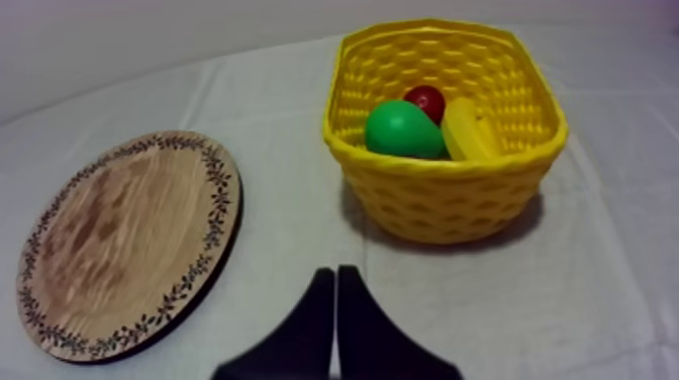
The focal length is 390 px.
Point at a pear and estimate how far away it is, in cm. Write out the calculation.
Position in the image: (402, 129)
Edge pixels: (364, 129), (441, 129)
Size in pixels = 441 - 364 = 77 px
Real size ≈ 7.0 cm
Depth = focal length · real size / size in pixels = 390 · 7.0 / 77 = 35.5 cm
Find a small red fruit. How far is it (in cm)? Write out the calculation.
Position in the image: (427, 100)
Edge pixels: (414, 89), (443, 112)
Size in pixels = √((443 - 414)² + (112 - 89)²) = 37 px
Real size ≈ 3.8 cm
Depth = focal length · real size / size in pixels = 390 · 3.8 / 37 = 40.1 cm
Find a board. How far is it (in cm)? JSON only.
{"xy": [120, 243], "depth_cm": 35.0}
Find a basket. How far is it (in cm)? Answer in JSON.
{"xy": [444, 207], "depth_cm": 26.3}
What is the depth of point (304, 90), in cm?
49.2
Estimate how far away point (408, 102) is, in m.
0.353
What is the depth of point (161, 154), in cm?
43.1
